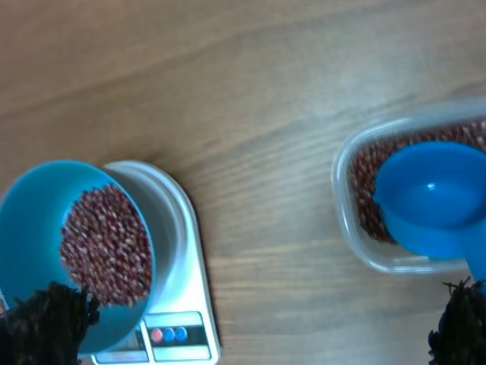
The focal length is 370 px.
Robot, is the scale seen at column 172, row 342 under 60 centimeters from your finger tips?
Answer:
Yes.
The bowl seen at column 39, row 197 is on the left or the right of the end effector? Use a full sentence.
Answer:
To center on the bowl seen at column 39, row 197, the arm must translate left.
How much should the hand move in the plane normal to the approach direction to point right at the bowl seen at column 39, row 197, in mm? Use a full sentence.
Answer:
In gripper coordinates, pointing the fingers straight at the bowl seen at column 39, row 197 calls for a shift of 218 millimeters left and 100 millimeters down.
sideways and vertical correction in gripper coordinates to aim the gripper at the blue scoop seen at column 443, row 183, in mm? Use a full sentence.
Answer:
The sideways and vertical offset from the gripper's axis to the blue scoop seen at column 443, row 183 is 139 millimeters right and 61 millimeters down.
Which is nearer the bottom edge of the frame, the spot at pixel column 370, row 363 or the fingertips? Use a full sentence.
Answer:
The spot at pixel column 370, row 363 is closer to the bottom edge than the fingertips.
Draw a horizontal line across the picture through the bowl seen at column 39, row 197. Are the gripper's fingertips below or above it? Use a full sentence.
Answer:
In the picture, the gripper's fingertips are below the bowl seen at column 39, row 197.
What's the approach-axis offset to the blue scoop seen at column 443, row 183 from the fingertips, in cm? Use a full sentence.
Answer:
The blue scoop seen at column 443, row 183 lies ahead of the gripper tips, along the gripper axis, by 19.3 centimeters.
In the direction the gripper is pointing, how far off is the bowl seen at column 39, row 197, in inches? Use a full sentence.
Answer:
The gripper's remaining advance to be level with the bowl seen at column 39, row 197 is 9.2 inches.
